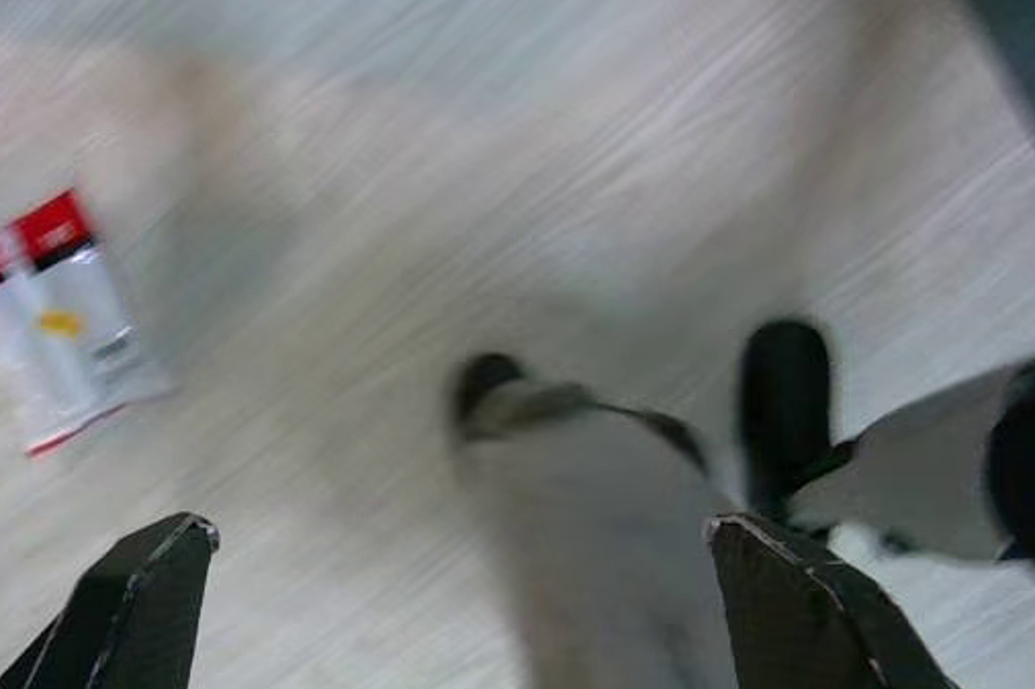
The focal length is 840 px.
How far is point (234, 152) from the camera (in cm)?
61.2
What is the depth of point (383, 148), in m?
0.61
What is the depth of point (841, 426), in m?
0.63
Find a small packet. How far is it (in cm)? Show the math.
Position in the image: (76, 362)
Opposite edges: (3, 228), (98, 416)
Apparent span = sqrt((98 - 3)^2 + (416 - 228)^2) = 211 px
Real span ≈ 15.5 cm
Distance from the camera = focal length * real span / apparent span = 840 * 15.5 / 211 = 61.7 cm
